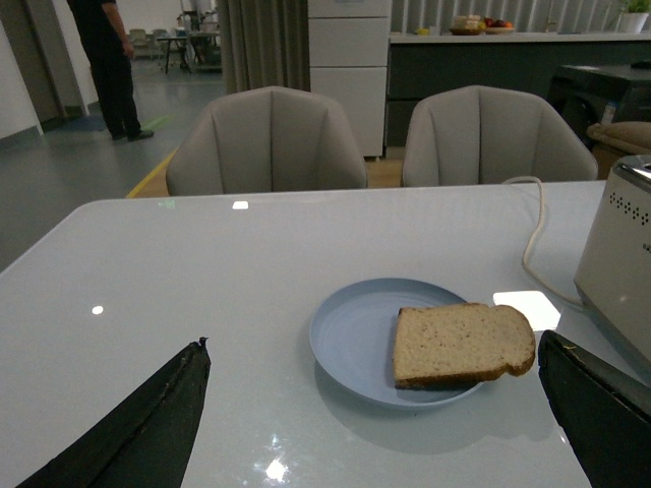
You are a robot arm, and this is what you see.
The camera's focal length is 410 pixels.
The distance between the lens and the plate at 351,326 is 479 mm.
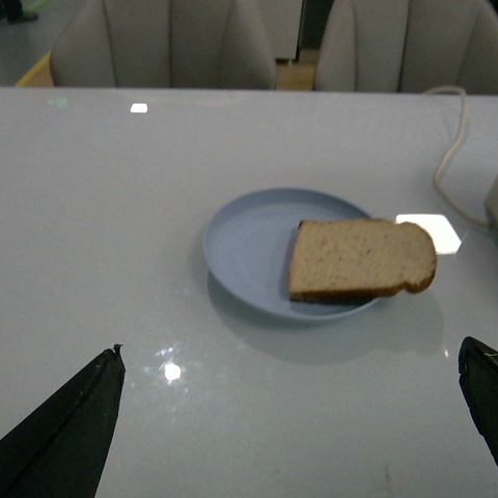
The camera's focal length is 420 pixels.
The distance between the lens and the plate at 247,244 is 459 mm.
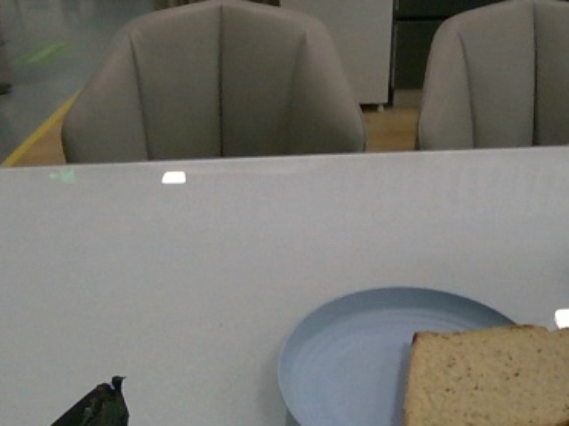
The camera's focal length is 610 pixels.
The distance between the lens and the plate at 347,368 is 472 mm.
